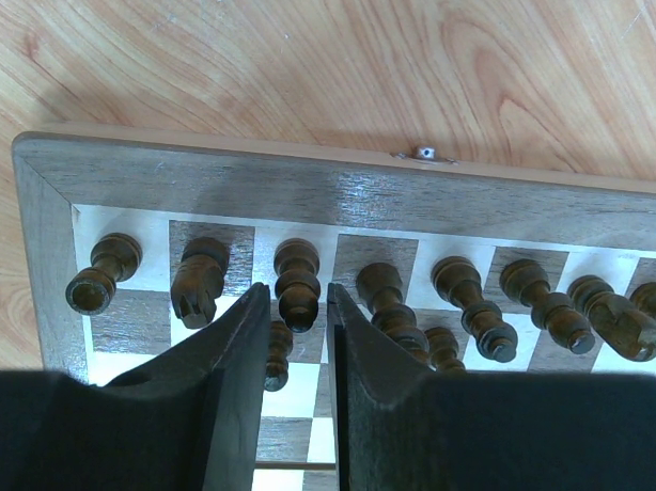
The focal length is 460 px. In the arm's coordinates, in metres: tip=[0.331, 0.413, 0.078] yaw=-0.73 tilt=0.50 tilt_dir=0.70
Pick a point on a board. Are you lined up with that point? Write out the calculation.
Board: at (168, 187)
Where the gripper would land: (298, 292)
Error right in the picture ≈ -0.043 m
Error up in the picture ≈ 0.029 m
Picture right, in the arm's axes = (cos(yaw), sin(yaw)) = (cos(-0.73), sin(-0.73)) = (0.745, -0.667)
Picture up, in the arm's axes = (-sin(yaw), cos(yaw)) = (0.667, 0.745)
Move = error right × picture right + error up × picture up = -0.043 × (0.745, -0.667) + 0.029 × (0.667, 0.745) = (-0.013, 0.050) m
Goal = tip + move = (0.331, 0.413) + (-0.013, 0.050) = (0.318, 0.463) m
Length of the move = √((-0.013)² + 0.050²) = 0.052 m
Lined up (within 0.02 m)? 0.052 ≥ 0.02, so no
